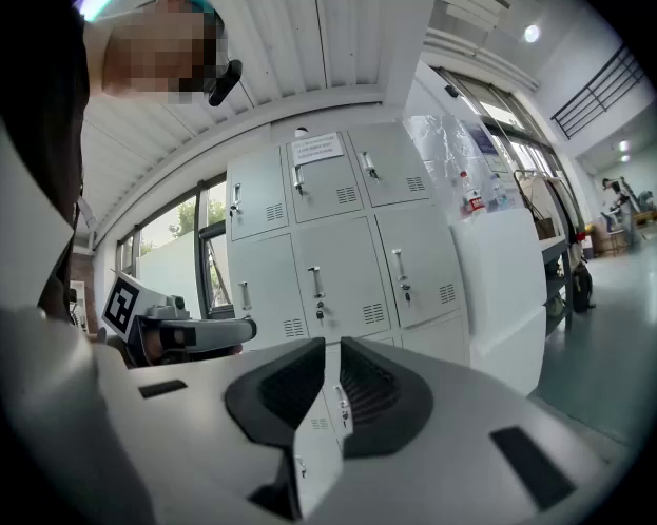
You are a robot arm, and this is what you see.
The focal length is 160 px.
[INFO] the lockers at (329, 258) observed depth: 56.1 cm
